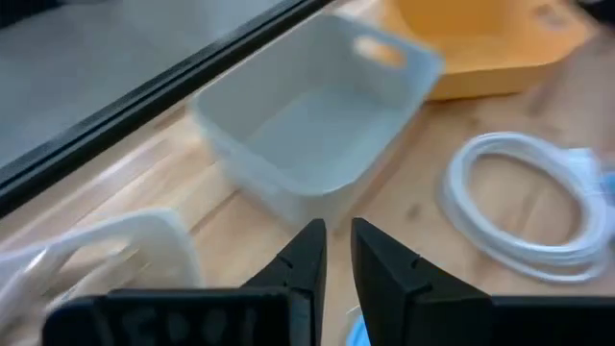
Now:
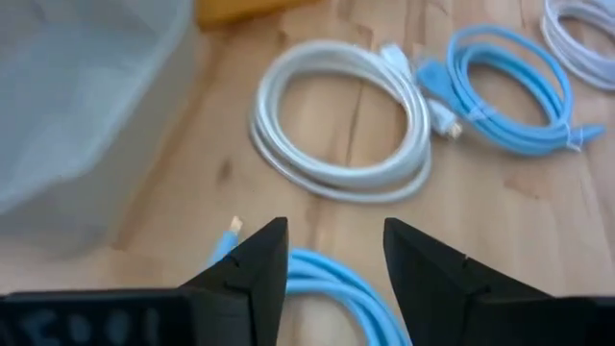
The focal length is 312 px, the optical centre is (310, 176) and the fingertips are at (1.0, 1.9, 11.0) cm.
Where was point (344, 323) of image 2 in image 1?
out of view
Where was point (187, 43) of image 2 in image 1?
[416, 117]
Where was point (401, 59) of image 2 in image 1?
[590, 162]
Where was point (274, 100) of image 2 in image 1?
[464, 169]
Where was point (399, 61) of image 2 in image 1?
[586, 163]
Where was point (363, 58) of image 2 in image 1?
[550, 153]
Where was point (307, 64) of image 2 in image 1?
[496, 148]
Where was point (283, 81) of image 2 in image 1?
[474, 156]
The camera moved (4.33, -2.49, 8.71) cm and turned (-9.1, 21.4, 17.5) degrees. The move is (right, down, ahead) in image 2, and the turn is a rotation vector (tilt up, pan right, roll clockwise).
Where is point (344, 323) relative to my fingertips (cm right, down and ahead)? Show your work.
Match in image 1: out of view, so can't triangulate
Depth ≈ 18.8 cm
Right of the camera = (x − centre x) × depth ÷ focal length = (344 − 310) × 18.8 ÷ 312 = 2.0 cm
Down from the camera = (y − centre y) × depth ÷ focal length = (323 − 176) × 18.8 ÷ 312 = 8.9 cm
From the fingertips = (right, down, depth) − fingertips = (2.0, 8.9, 18.8) − (1.0, 1.9, 11.0) = (1.0, 7.0, 7.8) cm
Between the fingers? no
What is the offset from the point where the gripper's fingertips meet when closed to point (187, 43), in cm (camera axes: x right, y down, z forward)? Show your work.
Match in image 1: (416, 117)
Lens distortion: small
Corrected for the turn = (416, 117) rotated by (9.1, -21.4, -17.5) degrees = (269, 56)
Shift in x = 269 − 187 = 82 px
Pixels from centre = 269 − 310 = -41 px
Depth = (focal length × move right − pixels from centre × move ahead) ÷ shift = (312 × 4.33 − (-41) × 8.71) ÷ 82 = (1350.96 − (-357.11)) ÷ 82 = 1708.07 ÷ 82 = 20.8 cm
Right of the camera = (x − centre x) × depth ÷ focal length = (187 − 310) × 20.8 ÷ 312 = -8.2 cm
Down from the camera = (y − centre y) × depth ÷ focal length = (43 − 176) × 20.8 ÷ 312 = -8.9 cm
From the fingertips = (right, down, depth) − fingertips = (-8.2, -8.9, 20.8) − (1.0, 1.9, 11.0) = (-9.2, -10.8, 9.8) cm
Between the fingers? no
